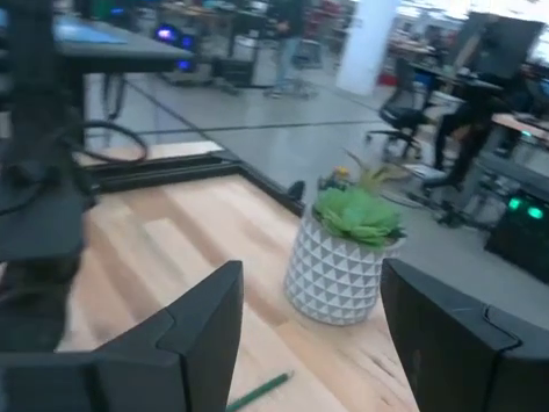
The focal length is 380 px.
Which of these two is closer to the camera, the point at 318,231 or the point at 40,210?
the point at 40,210

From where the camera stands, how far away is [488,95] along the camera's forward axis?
2.933 meters

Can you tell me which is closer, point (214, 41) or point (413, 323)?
point (413, 323)

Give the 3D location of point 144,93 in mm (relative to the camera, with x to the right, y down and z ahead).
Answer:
(-1444, -1251, 4189)

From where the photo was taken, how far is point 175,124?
3.524 metres

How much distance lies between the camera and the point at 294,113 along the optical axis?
4826 mm

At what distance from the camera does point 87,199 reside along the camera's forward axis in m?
0.346

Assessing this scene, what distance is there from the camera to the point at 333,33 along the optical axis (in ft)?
18.417

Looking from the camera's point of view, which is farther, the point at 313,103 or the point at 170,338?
the point at 313,103

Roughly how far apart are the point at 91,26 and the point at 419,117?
316.9 cm

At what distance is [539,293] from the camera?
2319mm

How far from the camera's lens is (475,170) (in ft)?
9.750

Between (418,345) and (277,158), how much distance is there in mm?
3318

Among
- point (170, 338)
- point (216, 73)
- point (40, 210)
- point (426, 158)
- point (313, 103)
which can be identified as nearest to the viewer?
point (170, 338)

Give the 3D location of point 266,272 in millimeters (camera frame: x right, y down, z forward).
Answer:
(-12, 98, 559)

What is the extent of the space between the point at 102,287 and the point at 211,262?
0.490 ft

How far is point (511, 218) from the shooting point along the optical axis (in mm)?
2567

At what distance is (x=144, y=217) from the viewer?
0.611m

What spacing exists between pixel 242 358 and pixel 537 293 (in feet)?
8.408

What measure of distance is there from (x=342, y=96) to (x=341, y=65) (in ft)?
1.552

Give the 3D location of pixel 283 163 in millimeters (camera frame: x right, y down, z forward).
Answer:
(81, -377, 3314)

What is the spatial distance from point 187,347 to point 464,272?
2620 millimetres

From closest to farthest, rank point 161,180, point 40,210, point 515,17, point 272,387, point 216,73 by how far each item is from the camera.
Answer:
point 40,210 → point 272,387 → point 161,180 → point 515,17 → point 216,73
